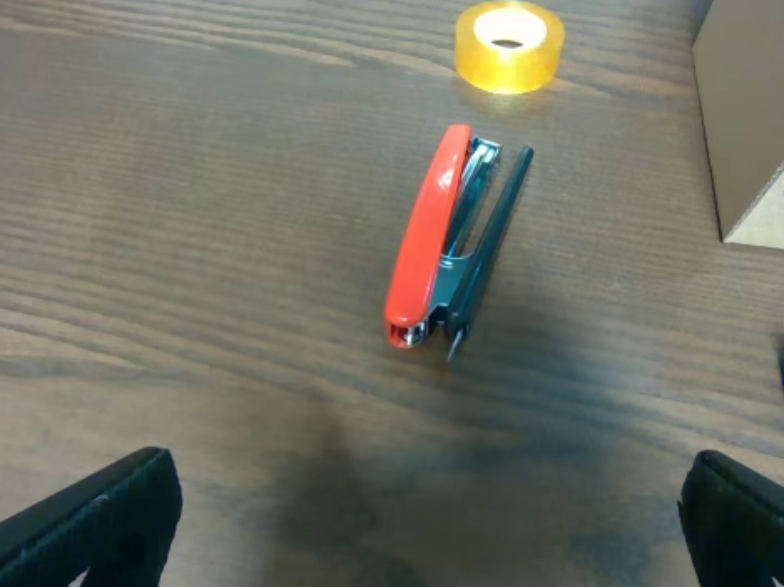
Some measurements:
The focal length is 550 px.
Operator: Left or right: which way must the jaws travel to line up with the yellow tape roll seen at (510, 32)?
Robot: right
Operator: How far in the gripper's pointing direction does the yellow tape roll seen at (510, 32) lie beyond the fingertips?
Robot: around 24.0 cm
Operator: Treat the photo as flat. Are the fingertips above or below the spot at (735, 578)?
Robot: above
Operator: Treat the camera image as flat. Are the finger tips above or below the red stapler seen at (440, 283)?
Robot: below
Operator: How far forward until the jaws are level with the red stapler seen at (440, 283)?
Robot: around 10.6 cm
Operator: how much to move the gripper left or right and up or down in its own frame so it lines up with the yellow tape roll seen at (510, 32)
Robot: 4.3 cm to the right, then 6.7 cm up
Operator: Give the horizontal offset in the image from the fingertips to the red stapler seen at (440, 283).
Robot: 0.5 cm to the right
